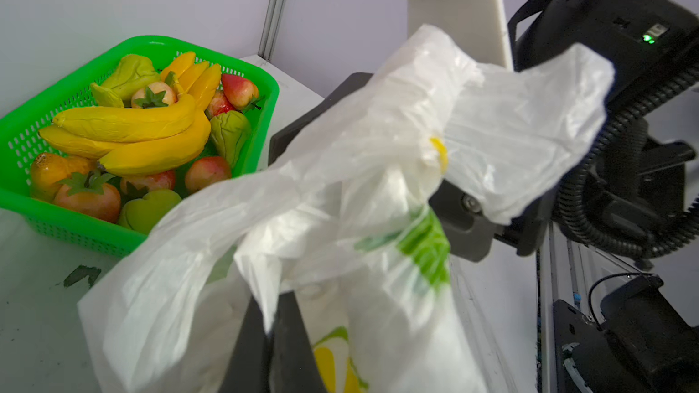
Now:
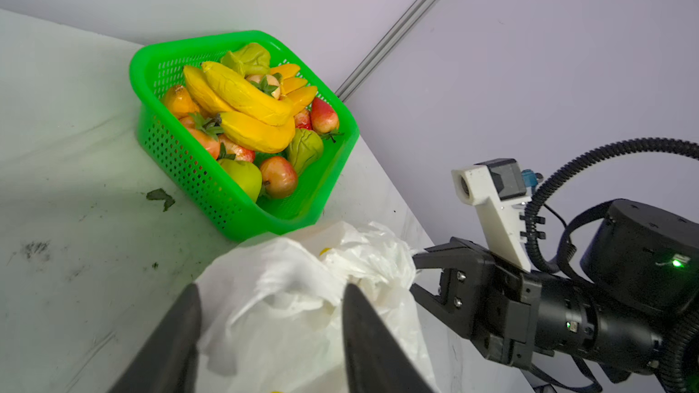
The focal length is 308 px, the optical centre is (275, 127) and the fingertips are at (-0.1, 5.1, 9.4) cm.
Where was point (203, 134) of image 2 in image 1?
[87, 194]
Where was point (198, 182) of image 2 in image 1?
[105, 248]
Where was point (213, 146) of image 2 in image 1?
[106, 198]
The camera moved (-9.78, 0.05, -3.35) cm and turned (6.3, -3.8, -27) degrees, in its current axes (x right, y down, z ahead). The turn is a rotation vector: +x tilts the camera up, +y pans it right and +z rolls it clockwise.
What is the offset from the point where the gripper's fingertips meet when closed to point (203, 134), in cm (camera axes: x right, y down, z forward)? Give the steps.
In image 1: (87, 194)
Lens distortion: small
With the camera's turn undone = (87, 194) rotated by (-6.3, 3.8, 27) degrees = (94, 139)
Shift in x = 94 − 203 = -109 px
Pixels from centre = 94 − 275 = -181 px
Depth = (focal length × move right − pixels from centre × move ahead) / shift = (308 × (-9.78) − (-181) × (-3.35)) / (-109) = (-3012.24 − 606.35) / (-109) = -3618.59 / (-109) = 33.2 cm
Right of the camera = (x − centre x) × depth / focal length = (203 − 275) × 33.2 / 308 = -7.8 cm
Down from the camera = (y − centre y) × depth / focal length = (134 − 127) × 33.2 / 308 = 0.8 cm
Offset = (right, down, depth) − fingertips = (-7.8, 0.8, 33.2) − (-0.1, 5.1, 9.4) = (-7.7, -4.3, 23.8) cm
Between the fingers? no
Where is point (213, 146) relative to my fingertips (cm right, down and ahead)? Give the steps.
In image 1: (106, 198)
Lens distortion: small
With the camera's turn undone = (106, 198) rotated by (-6.3, 3.8, 27) degrees = (108, 151)
Shift in x = 108 − 213 = -105 px
Pixels from centre = 108 − 275 = -167 px
Depth = (focal length × move right − pixels from centre × move ahead) / shift = (308 × (-9.78) − (-167) × (-3.35)) / (-105) = (-3012.24 − 559.45) / (-105) = -3571.69 / (-105) = 34.0 cm
Right of the camera ≈ -6.8 cm
Down from the camera ≈ 1.9 cm
Offset = (right, down, depth) − fingertips = (-6.8, 1.9, 34.0) − (-0.1, 5.1, 9.4) = (-6.7, -3.2, 24.6) cm
Between the fingers? no
